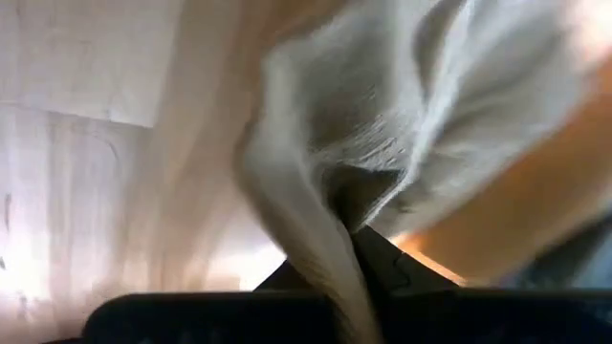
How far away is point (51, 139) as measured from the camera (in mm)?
110

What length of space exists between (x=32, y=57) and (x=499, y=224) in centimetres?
25.7

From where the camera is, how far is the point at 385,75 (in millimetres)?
124

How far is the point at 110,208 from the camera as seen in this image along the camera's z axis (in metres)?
0.143

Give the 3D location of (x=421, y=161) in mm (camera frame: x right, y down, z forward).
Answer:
(58, -6, 165)

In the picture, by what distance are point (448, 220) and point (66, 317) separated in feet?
0.899

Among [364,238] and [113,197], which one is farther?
[113,197]

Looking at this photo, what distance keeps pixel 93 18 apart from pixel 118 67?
0.015m

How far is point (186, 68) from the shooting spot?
0.107m

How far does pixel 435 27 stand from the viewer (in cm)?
11.8

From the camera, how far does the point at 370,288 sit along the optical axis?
0.225 feet

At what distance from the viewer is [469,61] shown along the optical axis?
0.455 ft

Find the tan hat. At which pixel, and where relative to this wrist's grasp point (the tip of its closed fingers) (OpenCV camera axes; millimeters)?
(402,115), offset (29, -44, 26)

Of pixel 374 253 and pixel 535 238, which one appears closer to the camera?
pixel 374 253

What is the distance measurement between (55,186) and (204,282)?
0.411 ft

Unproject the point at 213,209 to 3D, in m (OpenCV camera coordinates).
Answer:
(-0.053, 0.020, 0.168)

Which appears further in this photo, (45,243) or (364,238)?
(45,243)

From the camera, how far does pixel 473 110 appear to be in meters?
0.161
